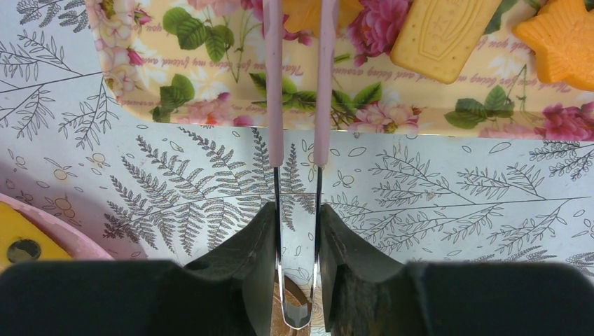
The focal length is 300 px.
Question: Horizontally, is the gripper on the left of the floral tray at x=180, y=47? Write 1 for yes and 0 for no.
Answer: 0

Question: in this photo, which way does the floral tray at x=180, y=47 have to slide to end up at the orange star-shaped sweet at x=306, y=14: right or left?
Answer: right

